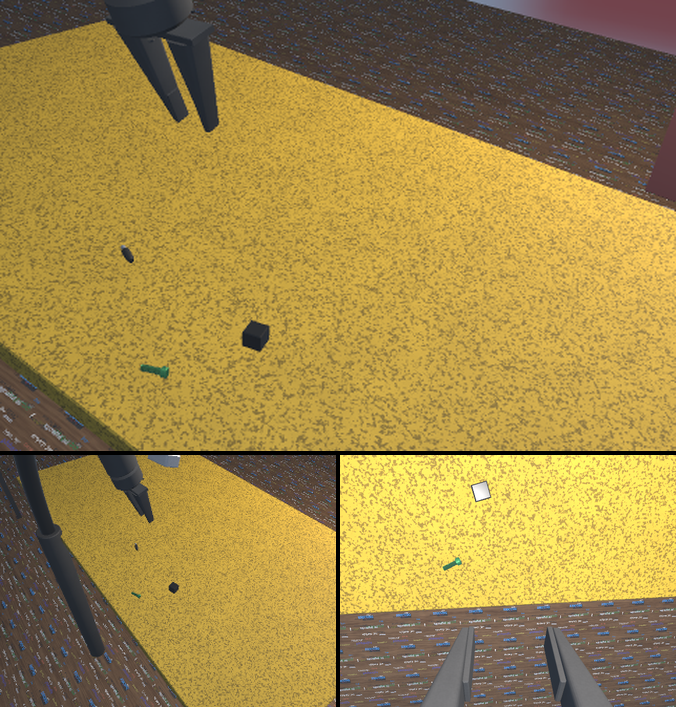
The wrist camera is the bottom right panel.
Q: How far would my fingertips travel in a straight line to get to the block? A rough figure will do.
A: 290 mm
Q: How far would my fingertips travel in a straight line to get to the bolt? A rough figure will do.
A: 299 mm
